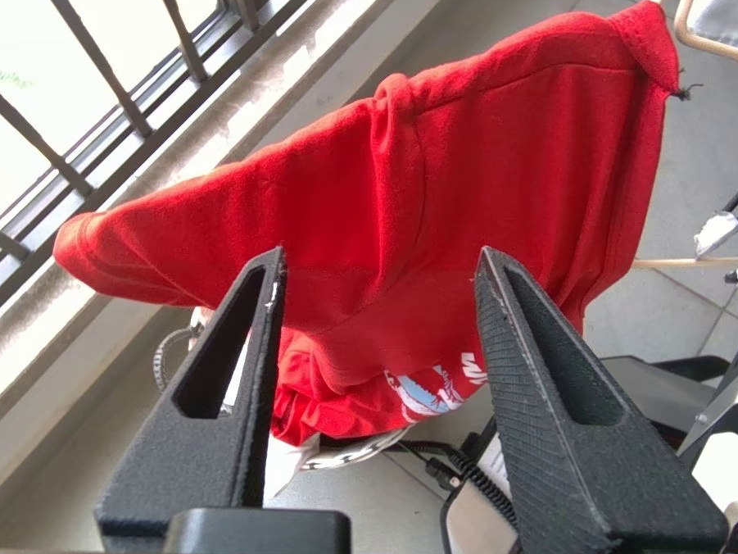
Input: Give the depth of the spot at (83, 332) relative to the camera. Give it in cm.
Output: Roughly 81.3 cm
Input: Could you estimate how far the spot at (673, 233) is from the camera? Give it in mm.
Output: Roughly 1109 mm
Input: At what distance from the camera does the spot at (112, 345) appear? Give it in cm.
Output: Roughly 90.7 cm
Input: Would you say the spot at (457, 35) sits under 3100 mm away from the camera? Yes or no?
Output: Yes
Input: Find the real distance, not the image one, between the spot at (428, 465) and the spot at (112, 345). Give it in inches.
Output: Roughly 22.8 in
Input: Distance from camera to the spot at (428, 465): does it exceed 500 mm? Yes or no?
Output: Yes
